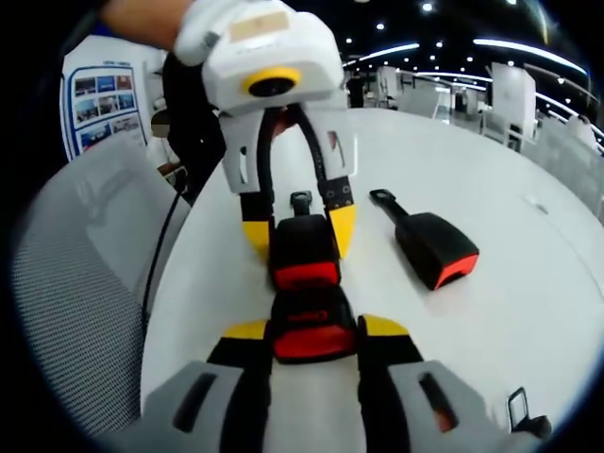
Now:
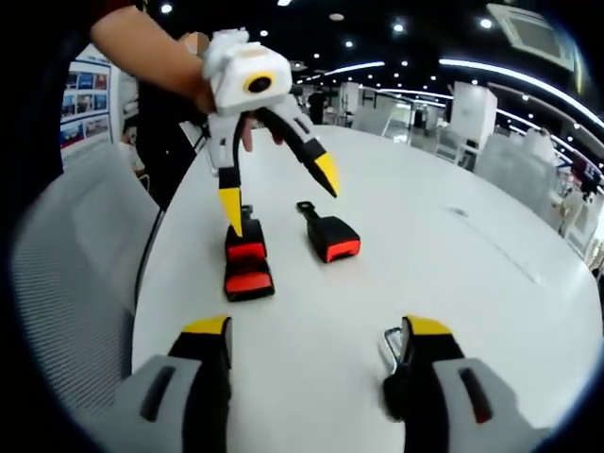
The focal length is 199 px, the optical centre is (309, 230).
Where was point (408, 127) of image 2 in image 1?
[449, 112]
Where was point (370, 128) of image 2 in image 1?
[419, 111]
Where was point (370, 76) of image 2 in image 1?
[406, 60]
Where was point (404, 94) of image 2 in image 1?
[442, 77]
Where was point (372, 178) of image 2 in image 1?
[446, 162]
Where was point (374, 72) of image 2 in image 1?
[409, 55]
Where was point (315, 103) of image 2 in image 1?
[354, 88]
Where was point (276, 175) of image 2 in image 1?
hidden
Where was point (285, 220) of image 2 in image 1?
[360, 214]
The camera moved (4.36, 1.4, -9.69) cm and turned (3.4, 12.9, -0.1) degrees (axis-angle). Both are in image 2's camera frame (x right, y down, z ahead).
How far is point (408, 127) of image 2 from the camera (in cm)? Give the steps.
Match in image 1: (449, 112)
Lens distortion: too large to triangulate
Depth ~ 481.9 cm
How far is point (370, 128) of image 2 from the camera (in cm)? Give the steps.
Match in image 1: (419, 111)
Lens distortion: too large to triangulate
Depth ~ 139.2 cm
